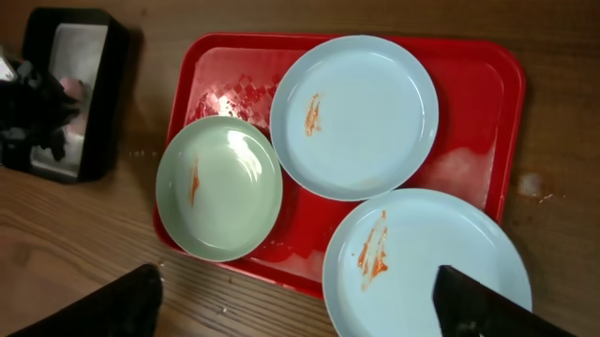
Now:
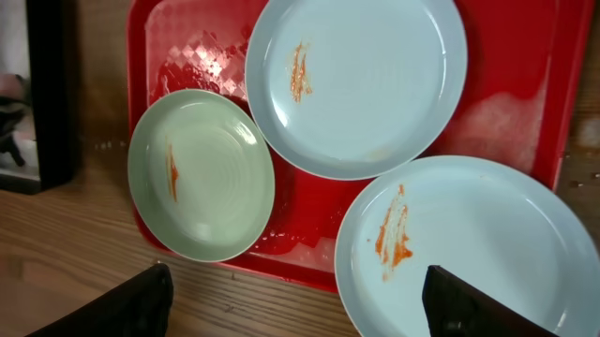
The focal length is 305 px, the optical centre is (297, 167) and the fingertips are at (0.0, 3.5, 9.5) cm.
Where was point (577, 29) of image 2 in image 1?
[514, 110]
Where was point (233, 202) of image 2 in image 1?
[243, 213]
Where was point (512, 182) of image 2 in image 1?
[469, 214]
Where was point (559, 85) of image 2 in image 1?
[503, 146]
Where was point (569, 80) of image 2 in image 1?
[510, 143]
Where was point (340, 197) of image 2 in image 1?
[333, 216]
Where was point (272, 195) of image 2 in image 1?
[278, 208]
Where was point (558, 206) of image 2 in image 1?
[501, 236]
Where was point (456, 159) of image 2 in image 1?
[427, 192]
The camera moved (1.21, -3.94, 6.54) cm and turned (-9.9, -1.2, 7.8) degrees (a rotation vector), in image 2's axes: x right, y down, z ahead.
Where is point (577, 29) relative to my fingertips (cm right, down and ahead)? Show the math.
Same point in image 1: (514, 110)
Lens distortion: small
Corrected for the turn = (514, 110) rotated by (9.9, 1.2, -7.8) degrees = (523, 19)
Parallax in x = 523 - 577 = -54 px
Pixels from centre = 523 - 297 = 226 px
Depth = (focal length * move right - pixels from centre * move ahead) / parallax = (305 * 1.21 - 226 * 6.54) / (-54) = (369.05 - 1478.04) / (-54) = -1108.99 / (-54) = 20.5 cm
Right of the camera ≈ 19.0 cm
Down from the camera ≈ -9.4 cm
From the fingertips = (right, down, depth) - fingertips = (19.0, -9.4, 20.5) - (0.0, 3.5, 9.5) = (19.0, -12.9, 11.0) cm
Would closing now pinch that exact spot? no
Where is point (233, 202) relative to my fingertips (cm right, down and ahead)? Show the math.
Same point in image 1: (243, 213)
Lens distortion: small
Corrected for the turn = (243, 213) rotated by (9.9, 1.2, -7.8) degrees = (253, 166)
Parallax in y = 166 - 202 = -36 px
Pixels from centre = 166 - 167 = -1 px
Depth = (focal length * move down - pixels from centre * move ahead) / parallax = (305 * (-3.94) - (-1) * 6.54) / (-36) = (-1201.7 - (-6.54)) / (-36) = -1195.16 / (-36) = 33.2 cm
Right of the camera = (x - centre x) * depth / focal length = (233 - 297) * 33.2 / 305 = -7.0 cm
Down from the camera = (y - centre y) * depth / focal length = (202 - 167) * 33.2 / 305 = 3.8 cm
From the fingertips = (right, down, depth) - fingertips = (-7.0, 3.8, 33.2) - (0.0, 3.5, 9.5) = (-7.0, 0.3, 23.7) cm
Would closing now pinch that exact spot? no
